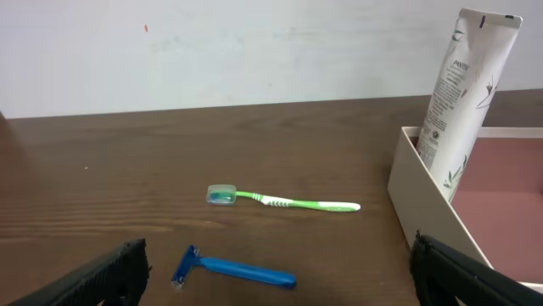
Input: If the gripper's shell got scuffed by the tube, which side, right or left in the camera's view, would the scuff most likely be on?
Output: right
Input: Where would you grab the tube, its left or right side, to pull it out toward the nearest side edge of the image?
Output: right
